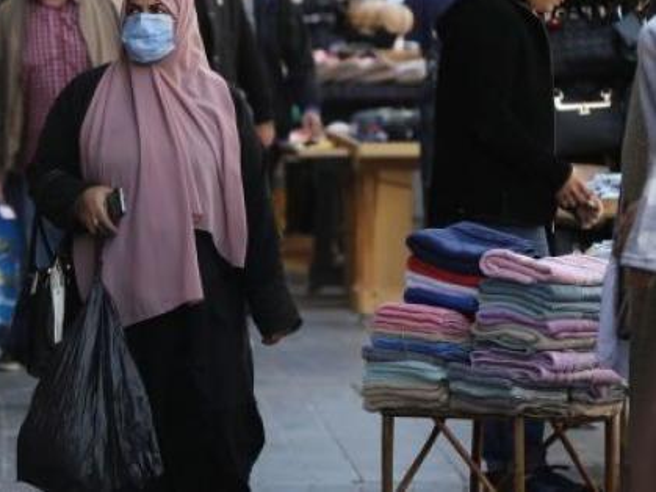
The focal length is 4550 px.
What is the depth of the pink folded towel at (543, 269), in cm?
1320.1
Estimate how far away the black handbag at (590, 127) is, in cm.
1749.7
